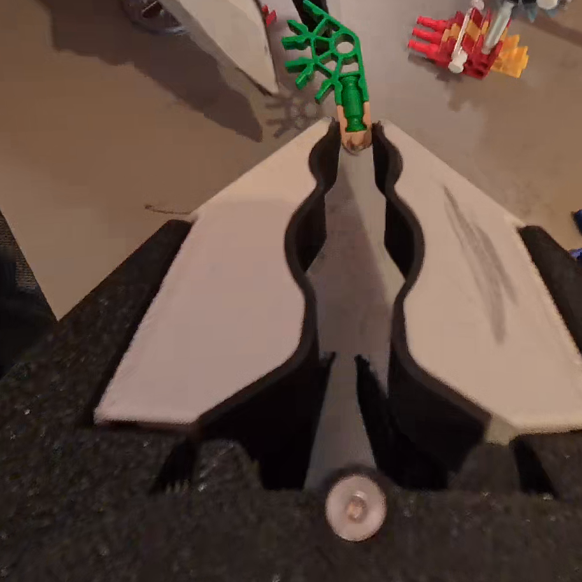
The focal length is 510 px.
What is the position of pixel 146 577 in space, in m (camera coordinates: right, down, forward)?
(-0.012, 0.024, 0.055)

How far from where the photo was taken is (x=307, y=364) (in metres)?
0.076

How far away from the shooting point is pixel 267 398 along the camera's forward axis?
7.3cm

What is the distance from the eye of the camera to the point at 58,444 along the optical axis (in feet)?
0.230

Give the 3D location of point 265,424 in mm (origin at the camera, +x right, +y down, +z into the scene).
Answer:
(-2, 17, 76)

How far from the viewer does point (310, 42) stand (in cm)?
14.4

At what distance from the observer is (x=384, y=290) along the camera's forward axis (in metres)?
0.200

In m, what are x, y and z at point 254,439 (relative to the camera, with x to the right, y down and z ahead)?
(-0.004, 0.019, 0.077)

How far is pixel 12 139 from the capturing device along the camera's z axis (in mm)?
222

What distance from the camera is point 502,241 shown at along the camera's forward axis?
8.7cm

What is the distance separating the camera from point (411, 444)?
0.195 metres

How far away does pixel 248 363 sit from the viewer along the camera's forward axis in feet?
0.246
